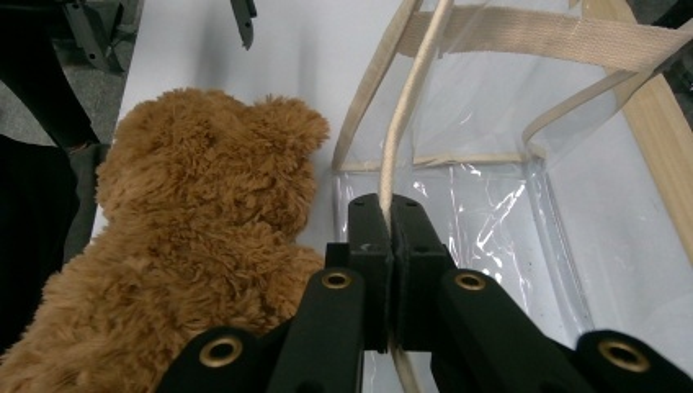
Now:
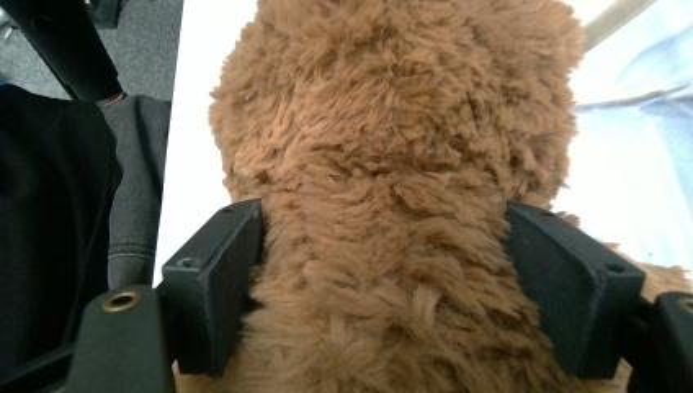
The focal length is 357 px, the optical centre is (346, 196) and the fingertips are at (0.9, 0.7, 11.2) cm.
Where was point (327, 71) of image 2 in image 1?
[144, 172]
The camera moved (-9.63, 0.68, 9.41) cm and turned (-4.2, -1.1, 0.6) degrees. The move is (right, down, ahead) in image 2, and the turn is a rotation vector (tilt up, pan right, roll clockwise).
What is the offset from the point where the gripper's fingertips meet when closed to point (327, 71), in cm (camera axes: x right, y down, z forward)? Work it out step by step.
In image 1: (144, 172)
Lens distortion: small
Corrected for the turn = (144, 172) rotated by (4.2, 1.1, -0.6) degrees = (151, 148)
Shift in x = 151 - 327 = -176 px
Pixels from centre = 151 - 346 = -195 px
Depth = (focal length · move right - pixels from centre · move ahead) / shift = (357 · (-9.63) - (-195) · 9.41) / (-176) = (-3437.91 - (-1834.95)) / (-176) = -1602.96 / (-176) = 9.1 cm
Right of the camera = (x - centre x) · depth / focal length = (327 - 346) · 9.1 / 357 = -0.5 cm
Down from the camera = (y - centre y) · depth / focal length = (71 - 196) · 9.1 / 357 = -3.2 cm
From the fingertips = (right, down, depth) - fingertips = (-0.5, -3.2, 9.1) - (0.9, 0.7, 11.2) = (-1.4, -3.9, -2.1) cm
Is that point where the fingertips would close? no
